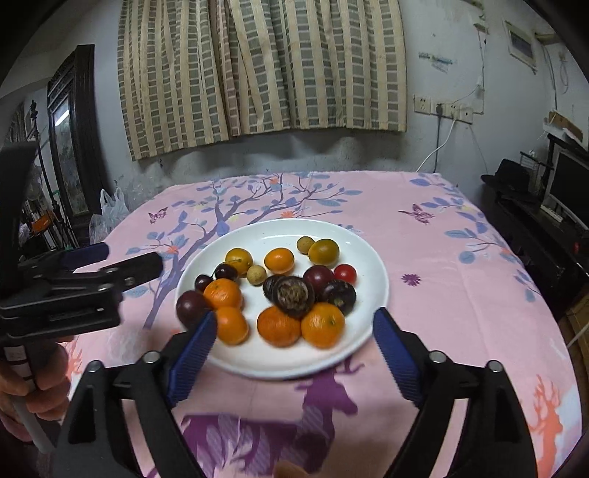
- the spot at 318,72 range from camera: 67.6 centimetres
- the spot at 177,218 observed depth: 46.0 centimetres
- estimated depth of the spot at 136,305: 26.8 centimetres
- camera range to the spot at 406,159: 91.0 centimetres
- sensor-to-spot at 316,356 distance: 19.4 centimetres
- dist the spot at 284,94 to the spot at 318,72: 16.7 centimetres
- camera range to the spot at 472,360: 15.8 centimetres
